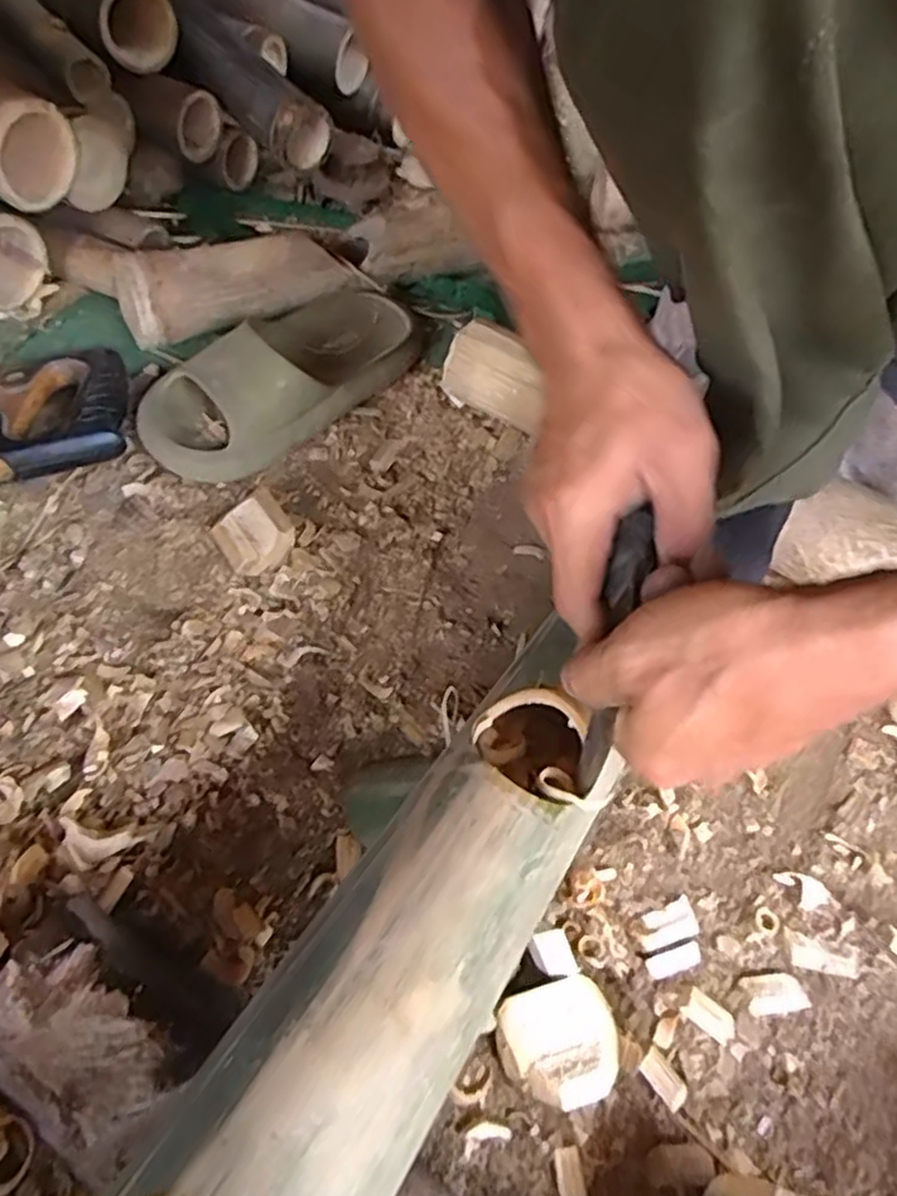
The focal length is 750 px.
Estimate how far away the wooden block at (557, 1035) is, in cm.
33.7
